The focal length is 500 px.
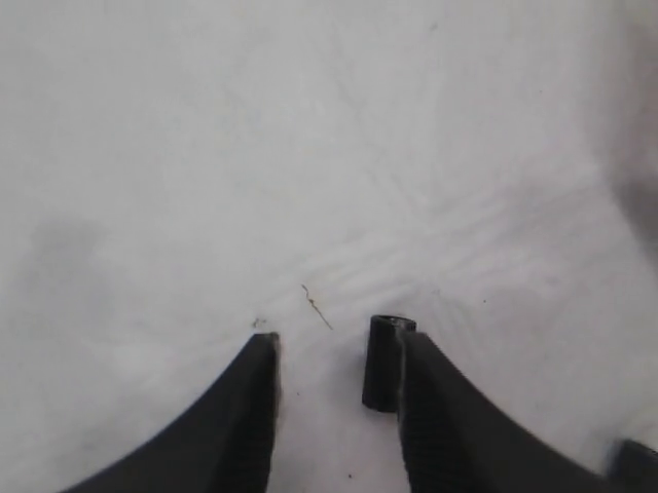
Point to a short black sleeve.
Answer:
(386, 362)

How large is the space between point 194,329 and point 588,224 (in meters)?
0.163

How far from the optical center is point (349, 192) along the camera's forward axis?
203 mm

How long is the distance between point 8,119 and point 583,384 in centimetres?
25.5

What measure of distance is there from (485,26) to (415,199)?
7.6 cm

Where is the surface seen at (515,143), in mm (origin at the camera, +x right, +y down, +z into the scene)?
(72, -32, 202)

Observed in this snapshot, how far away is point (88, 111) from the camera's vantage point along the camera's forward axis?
0.206m

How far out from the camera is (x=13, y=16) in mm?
208

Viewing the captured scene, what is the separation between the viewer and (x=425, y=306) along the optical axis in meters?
0.201

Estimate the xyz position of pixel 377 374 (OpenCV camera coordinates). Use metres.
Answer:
(0.016, 0.055, 0.182)

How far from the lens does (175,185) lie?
20.4cm

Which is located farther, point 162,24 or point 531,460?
point 162,24

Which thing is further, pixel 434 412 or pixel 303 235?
pixel 303 235

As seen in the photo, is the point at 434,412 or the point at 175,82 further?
the point at 175,82

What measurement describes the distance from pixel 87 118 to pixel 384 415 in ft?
0.556

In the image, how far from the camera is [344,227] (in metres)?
0.202

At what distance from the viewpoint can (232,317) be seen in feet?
0.664

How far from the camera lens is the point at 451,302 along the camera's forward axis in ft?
0.657
